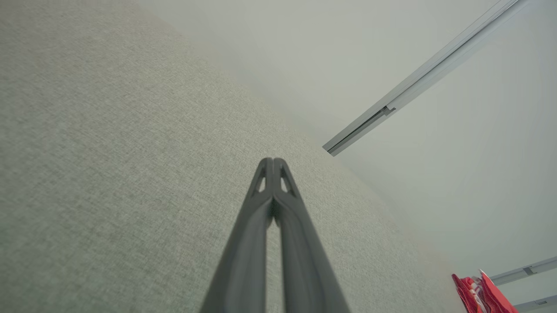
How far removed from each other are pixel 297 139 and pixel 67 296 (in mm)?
335

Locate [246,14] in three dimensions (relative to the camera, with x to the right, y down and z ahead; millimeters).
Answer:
(-91, -387, 599)

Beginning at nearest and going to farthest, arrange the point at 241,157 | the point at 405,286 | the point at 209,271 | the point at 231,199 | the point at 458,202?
1. the point at 209,271
2. the point at 231,199
3. the point at 241,157
4. the point at 405,286
5. the point at 458,202

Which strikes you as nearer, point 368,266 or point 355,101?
point 368,266

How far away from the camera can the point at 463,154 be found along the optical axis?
27.64 inches

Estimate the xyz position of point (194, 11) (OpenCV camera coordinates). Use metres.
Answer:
(-0.248, -0.410, 0.618)

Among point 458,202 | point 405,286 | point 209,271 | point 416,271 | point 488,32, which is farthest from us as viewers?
point 458,202

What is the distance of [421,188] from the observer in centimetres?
80.3

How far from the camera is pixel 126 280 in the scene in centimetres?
12.5

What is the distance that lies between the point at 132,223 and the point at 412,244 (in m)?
0.483

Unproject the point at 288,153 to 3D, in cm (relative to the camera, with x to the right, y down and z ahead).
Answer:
(1.5, 0.5, 32.5)

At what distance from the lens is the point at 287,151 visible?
0.330 meters

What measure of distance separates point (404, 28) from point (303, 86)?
12.12 inches

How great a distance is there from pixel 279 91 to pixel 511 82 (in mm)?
670

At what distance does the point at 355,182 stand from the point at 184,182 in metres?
0.354

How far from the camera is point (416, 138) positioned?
704mm

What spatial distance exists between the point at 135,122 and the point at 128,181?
2.44 inches

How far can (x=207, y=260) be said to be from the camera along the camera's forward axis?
159 mm

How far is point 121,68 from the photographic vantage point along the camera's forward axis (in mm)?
221

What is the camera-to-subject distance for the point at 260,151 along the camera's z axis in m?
0.281

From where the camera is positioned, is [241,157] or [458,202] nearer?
[241,157]

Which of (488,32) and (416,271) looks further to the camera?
(488,32)

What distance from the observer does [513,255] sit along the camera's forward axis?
89.7 centimetres
